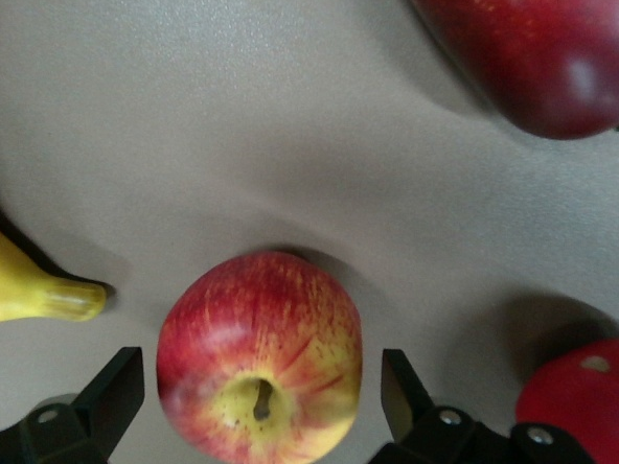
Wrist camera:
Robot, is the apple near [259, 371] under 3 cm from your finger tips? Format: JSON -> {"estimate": false}
